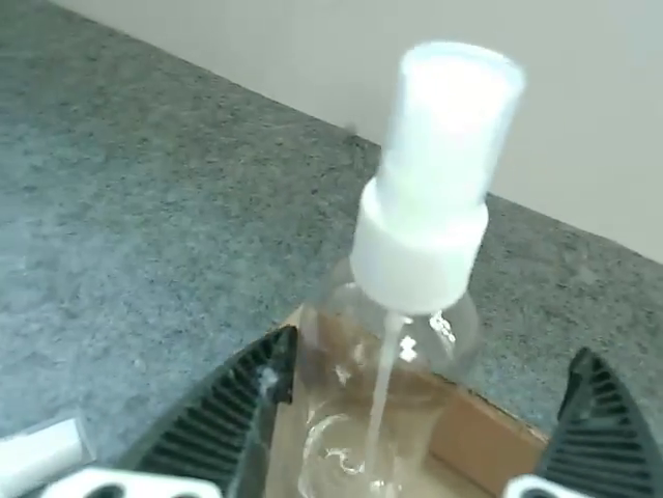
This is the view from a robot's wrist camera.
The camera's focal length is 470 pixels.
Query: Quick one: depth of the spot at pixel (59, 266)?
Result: 20.9 centimeters, roughly.
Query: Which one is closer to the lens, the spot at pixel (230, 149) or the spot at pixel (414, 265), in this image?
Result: The spot at pixel (414, 265) is closest.
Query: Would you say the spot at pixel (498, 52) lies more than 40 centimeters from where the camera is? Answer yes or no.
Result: no
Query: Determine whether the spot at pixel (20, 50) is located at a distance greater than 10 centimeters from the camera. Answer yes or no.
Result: yes
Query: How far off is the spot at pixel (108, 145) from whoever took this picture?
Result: Roughly 26.9 centimeters.
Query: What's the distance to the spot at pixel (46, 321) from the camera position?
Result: 19.0 centimeters or so.
